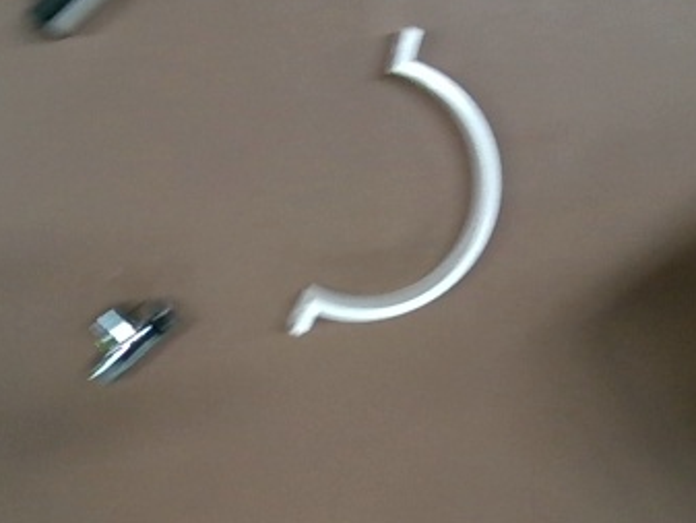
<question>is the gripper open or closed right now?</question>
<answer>I can't tell, since the gripper's jaws aren't clearly visible in this photo.</answer>
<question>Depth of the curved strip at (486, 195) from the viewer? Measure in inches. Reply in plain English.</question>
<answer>I'd say 19.5 inches.</answer>
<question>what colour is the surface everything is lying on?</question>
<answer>brown</answer>
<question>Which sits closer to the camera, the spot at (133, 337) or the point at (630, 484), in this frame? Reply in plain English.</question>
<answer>That's the spot at (133, 337).</answer>
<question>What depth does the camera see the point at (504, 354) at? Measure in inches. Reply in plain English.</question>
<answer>The depth is 21.1 inches.</answer>
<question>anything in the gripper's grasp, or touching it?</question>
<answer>nothing that I can see</answer>
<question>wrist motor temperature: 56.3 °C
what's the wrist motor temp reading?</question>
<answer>The wrist motor temperature is 56.3 °C.</answer>
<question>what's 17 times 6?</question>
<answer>102</answer>
